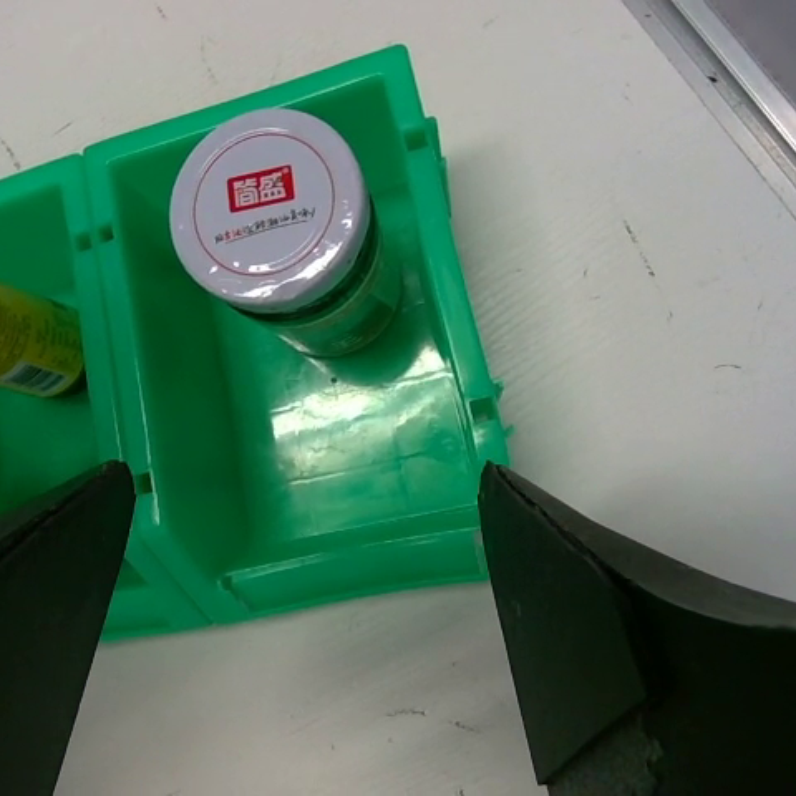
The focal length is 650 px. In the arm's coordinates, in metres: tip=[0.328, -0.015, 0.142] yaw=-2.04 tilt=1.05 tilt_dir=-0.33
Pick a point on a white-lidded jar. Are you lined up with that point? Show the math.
White-lidded jar: at (274, 224)
Going straight down, the gripper lands at: (390, 489)
Error right in the picture ~ -0.018 m
Error up in the picture ~ 0.075 m
Picture right, in the arm's axes = (cos(yaw), sin(yaw)) = (cos(-2.04), sin(-2.04)) = (-0.452, -0.892)
Picture up, in the arm's axes = (-sin(yaw), cos(yaw)) = (0.892, -0.452)
Move = error right * picture right + error up * picture up = -0.018 * (-0.452, -0.892) + 0.075 * (0.892, -0.452) = (0.075, -0.018) m
Goal = tip + move = (0.328, -0.015) + (0.075, -0.018) = (0.403, -0.033) m
Distance to move = sqrt(0.075**2 + (-0.018)**2) = 0.077 m
Lined up (within 0.02 m)? 0.077 >= 0.02, so no
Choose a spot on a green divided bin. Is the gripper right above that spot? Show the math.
Green divided bin: at (304, 481)
Going straight down, the gripper lands at: (390, 489)
Error right in the picture ~ -0.037 m
Error up in the picture ~ 0.002 m
Picture right, in the arm's axes = (cos(yaw), sin(yaw)) = (cos(-2.04), sin(-2.04)) = (-0.452, -0.892)
Picture up, in the arm's axes = (-sin(yaw), cos(yaw)) = (0.892, -0.452)
Move = error right * picture right + error up * picture up = -0.037 * (-0.452, -0.892) + 0.002 * (0.892, -0.452) = (0.019, 0.032) m
Goal = tip + move = (0.328, -0.015) + (0.019, 0.032) = (0.347, 0.017) m
Distance to move = sqrt(0.019**2 + 0.032**2) = 0.037 m
Lined up (within 0.02 m)? 0.037 >= 0.02, so no
